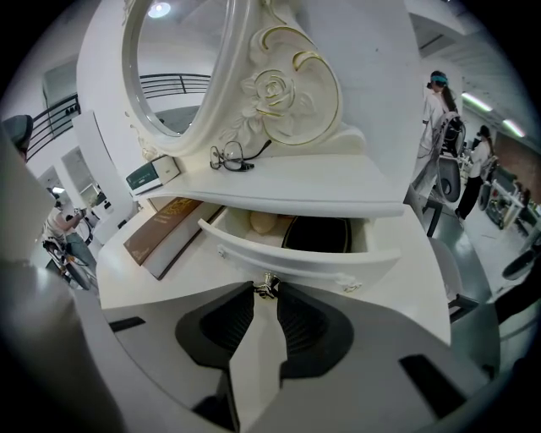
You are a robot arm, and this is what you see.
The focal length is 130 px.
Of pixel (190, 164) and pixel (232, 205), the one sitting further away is pixel (190, 164).
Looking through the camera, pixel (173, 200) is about 28 cm away.
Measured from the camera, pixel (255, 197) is 11 cm away.
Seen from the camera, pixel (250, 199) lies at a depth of 11 cm.
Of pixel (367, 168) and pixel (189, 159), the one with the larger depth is pixel (189, 159).
